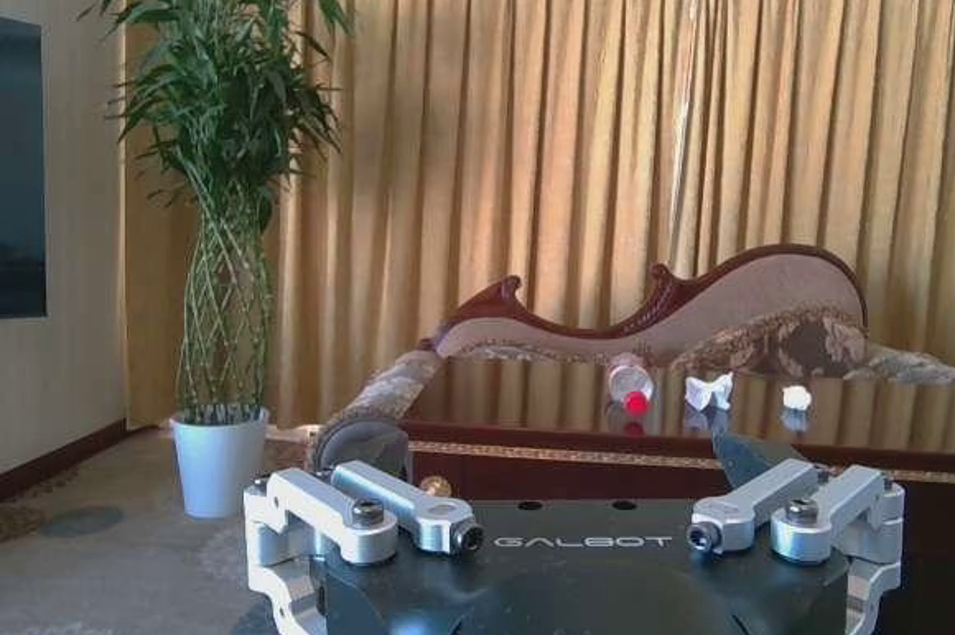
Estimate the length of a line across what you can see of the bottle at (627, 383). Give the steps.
Physical span ≈ 6.9 cm
Edges: (608, 383), (652, 383)
Span in pixels = 652 − 608 = 44 px
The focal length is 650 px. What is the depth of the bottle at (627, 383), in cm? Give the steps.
Depth = focal length × physical span ÷ span in pixels = 650 × 6.9 ÷ 44 = 101.9 cm
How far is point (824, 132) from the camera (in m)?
2.987
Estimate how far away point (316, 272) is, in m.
2.997
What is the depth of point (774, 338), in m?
2.224
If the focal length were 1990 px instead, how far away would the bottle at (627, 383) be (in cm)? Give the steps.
Depth = focal length × physical span ÷ span in pixels = 1990 × 6.9 ÷ 44 = 312.1 cm
